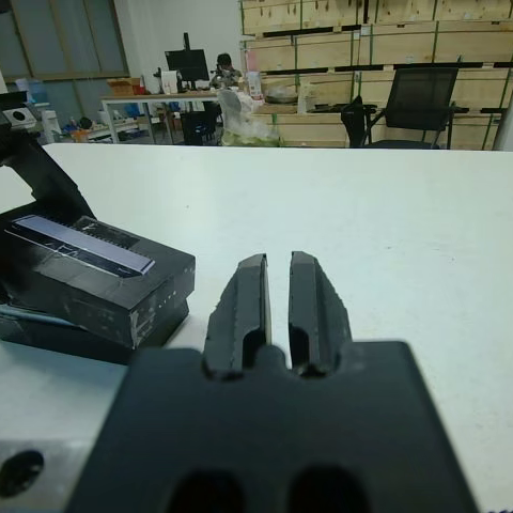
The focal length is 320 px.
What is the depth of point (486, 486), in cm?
11.2
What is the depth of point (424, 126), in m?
1.997
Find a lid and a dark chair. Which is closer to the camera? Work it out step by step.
Lid: pixel (96, 266), depth ~ 16.0 cm
Dark chair: pixel (412, 102), depth ~ 200.4 cm
Compare the depths: 16.0 < 200.4
Answer: lid
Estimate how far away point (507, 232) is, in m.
0.283
